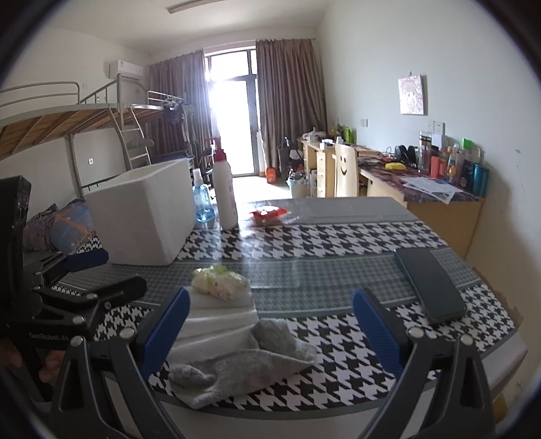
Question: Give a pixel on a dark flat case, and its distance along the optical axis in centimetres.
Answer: (430, 285), 19.3 cm

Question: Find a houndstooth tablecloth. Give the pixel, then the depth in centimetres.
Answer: (321, 234), 35.4 cm

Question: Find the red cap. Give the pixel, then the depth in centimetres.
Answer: (220, 155), 35.2 cm

